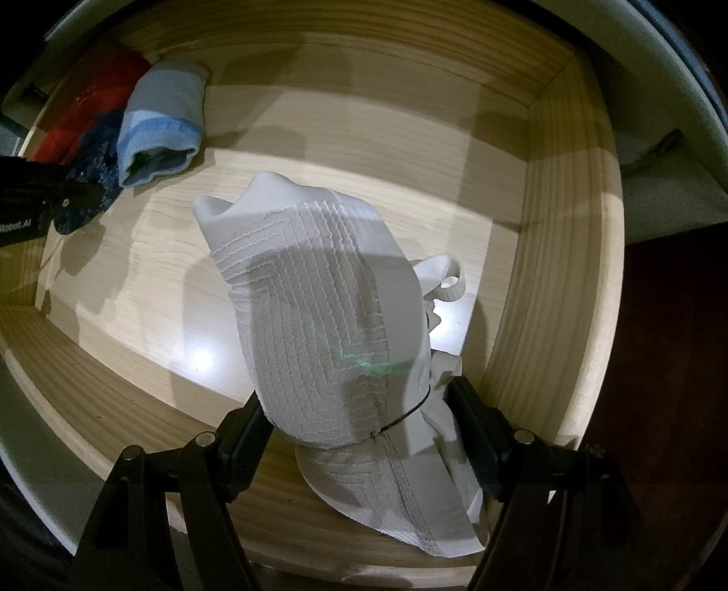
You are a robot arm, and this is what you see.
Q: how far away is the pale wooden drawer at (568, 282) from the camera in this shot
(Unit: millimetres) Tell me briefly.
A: From the viewpoint of this photo, the pale wooden drawer at (568, 282) is 92 mm away.
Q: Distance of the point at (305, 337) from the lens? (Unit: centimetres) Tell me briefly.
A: From the lens, the point at (305, 337) is about 7.3 cm away.
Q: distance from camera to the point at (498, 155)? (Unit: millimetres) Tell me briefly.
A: Looking through the camera, the point at (498, 155) is about 142 mm away.
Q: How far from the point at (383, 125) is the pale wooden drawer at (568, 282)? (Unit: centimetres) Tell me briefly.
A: The pale wooden drawer at (568, 282) and the point at (383, 125) are 12.9 cm apart.
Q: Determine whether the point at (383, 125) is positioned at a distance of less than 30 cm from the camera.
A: Yes.
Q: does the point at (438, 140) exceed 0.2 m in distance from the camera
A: No.
